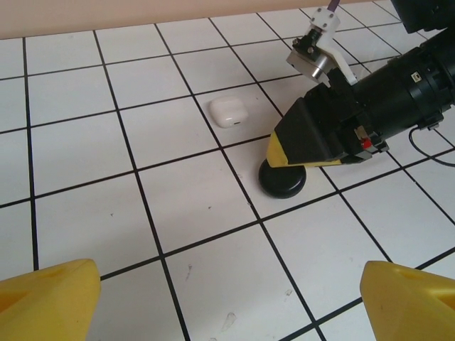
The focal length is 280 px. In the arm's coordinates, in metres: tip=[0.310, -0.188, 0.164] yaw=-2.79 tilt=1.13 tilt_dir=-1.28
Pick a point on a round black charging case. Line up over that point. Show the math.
Round black charging case: at (282, 181)
Going straight down, the gripper lands at: (205, 339)
Gap right in the picture ≈ 0.071 m
Gap up in the picture ≈ 0.139 m
Picture right, in the arm's axes = (cos(yaw), sin(yaw)) = (cos(-2.79), sin(-2.79)) = (-0.939, -0.344)
Picture up, in the arm's axes = (-sin(yaw), cos(yaw)) = (0.344, -0.939)
Move = gap right × picture right + gap up × picture up = 0.071 × (-0.939, -0.344) + 0.139 × (0.344, -0.939) = (-0.019, -0.155) m
Target = tip + move = (0.310, -0.188) + (-0.019, -0.155) = (0.291, -0.343) m
Distance to move = √((-0.019)² + (-0.155)²) = 0.156 m
Already lined up (within 0.02 m)? 0.156 ≥ 0.02, so no
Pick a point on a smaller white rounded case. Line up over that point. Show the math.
Smaller white rounded case: at (228, 112)
Going straight down, the gripper lands at: (205, 339)
Gap right in the picture ≈ 0.016 m
Gap up in the picture ≈ 0.241 m
Picture right, in the arm's axes = (cos(yaw), sin(yaw)) = (cos(-2.79), sin(-2.79)) = (-0.939, -0.344)
Picture up, in the arm's axes = (-sin(yaw), cos(yaw)) = (0.344, -0.939)
Move = gap right × picture right + gap up × picture up = 0.016 × (-0.939, -0.344) + 0.241 × (0.344, -0.939) = (0.068, -0.232) m
Target = tip + move = (0.310, -0.188) + (0.068, -0.232) = (0.378, -0.420) m
Distance to move = √(0.068² + (-0.232)²) = 0.242 m
Already lined up (within 0.02 m)? 0.242 ≥ 0.02, so no
